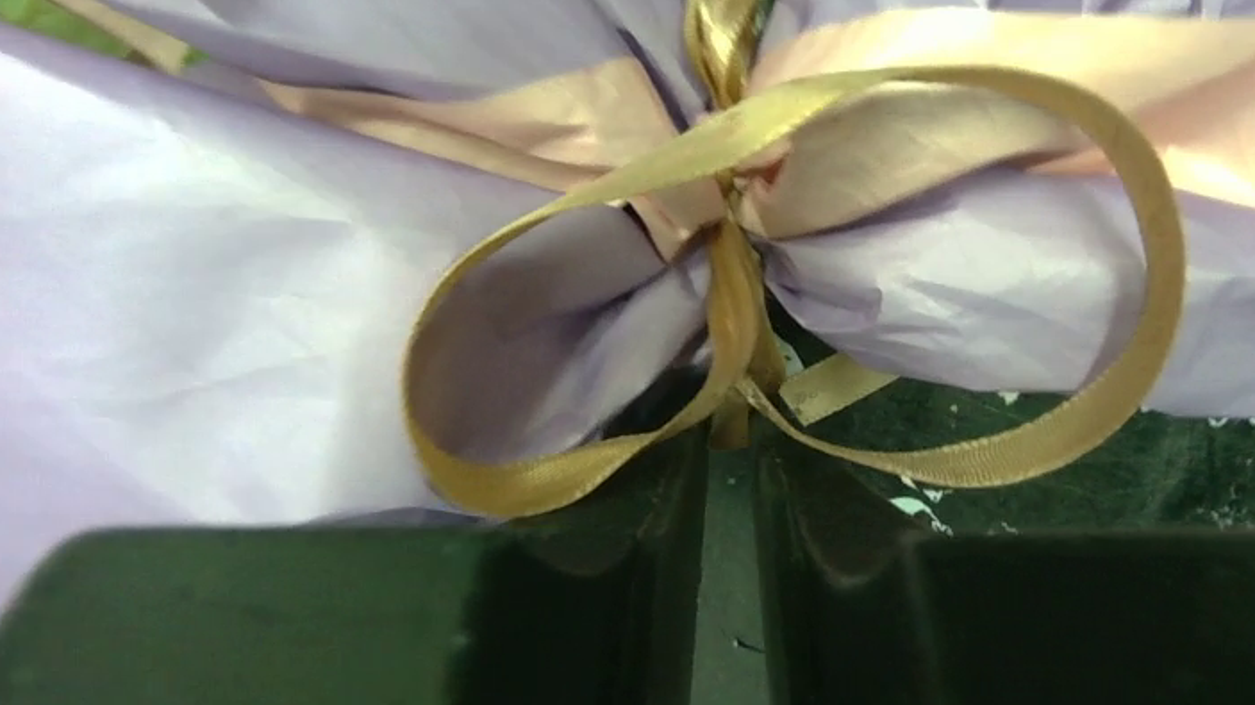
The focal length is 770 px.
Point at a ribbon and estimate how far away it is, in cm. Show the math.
Location: (538, 484)
Edges: (619, 168), (1071, 461)
Apparent size = sqrt((1071 - 619)^2 + (461 - 168)^2) = 539 px
Real size: about 6.6 cm
Depth = focal length * real size / apparent size = 770 * 6.6 / 539 = 9.4 cm
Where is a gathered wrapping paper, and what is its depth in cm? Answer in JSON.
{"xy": [232, 238], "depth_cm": 7.8}
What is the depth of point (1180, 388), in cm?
9.7
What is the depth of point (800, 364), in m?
0.15
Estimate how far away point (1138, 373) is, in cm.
9.0
